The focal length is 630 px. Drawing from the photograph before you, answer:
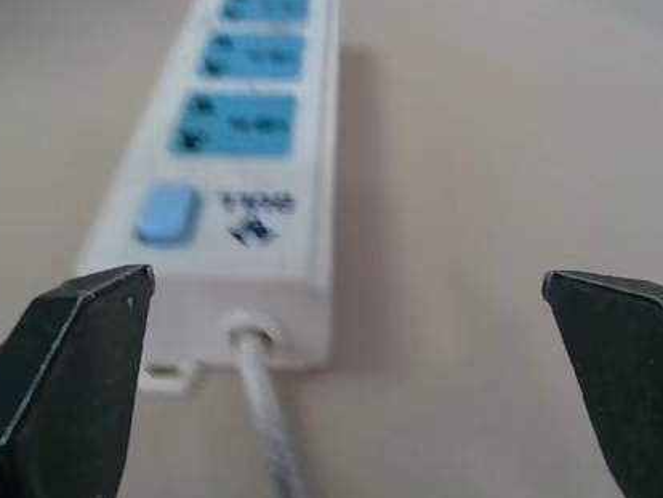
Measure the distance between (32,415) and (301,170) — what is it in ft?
0.39

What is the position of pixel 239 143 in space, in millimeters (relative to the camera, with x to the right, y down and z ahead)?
(-26, -30, 178)

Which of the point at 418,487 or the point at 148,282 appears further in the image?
the point at 418,487

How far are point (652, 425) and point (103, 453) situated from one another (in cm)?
6.7

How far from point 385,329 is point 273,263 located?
0.05 metres

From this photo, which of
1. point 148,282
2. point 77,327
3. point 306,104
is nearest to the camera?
point 77,327

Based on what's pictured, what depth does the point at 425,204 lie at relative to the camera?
8.87 inches

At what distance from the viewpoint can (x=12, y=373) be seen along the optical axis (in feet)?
0.21

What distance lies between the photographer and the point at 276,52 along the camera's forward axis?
21.8cm

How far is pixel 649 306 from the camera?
0.08 m

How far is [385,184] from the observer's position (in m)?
0.23

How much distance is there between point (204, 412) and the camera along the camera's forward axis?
0.16 meters

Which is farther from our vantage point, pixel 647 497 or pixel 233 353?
pixel 233 353

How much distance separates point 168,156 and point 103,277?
9.1cm

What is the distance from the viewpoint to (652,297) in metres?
0.08

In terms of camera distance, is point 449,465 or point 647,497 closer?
point 647,497

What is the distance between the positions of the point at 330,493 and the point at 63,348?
94mm

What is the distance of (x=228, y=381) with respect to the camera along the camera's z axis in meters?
0.17

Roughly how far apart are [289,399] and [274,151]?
68mm

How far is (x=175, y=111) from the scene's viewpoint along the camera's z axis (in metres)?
0.19

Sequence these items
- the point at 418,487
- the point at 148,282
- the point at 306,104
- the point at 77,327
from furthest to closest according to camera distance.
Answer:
the point at 306,104 > the point at 418,487 > the point at 148,282 > the point at 77,327

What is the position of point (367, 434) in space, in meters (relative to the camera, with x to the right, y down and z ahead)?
(0.009, 0.046, 0.158)

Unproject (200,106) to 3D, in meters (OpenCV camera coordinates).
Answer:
(-0.040, -0.044, 0.193)
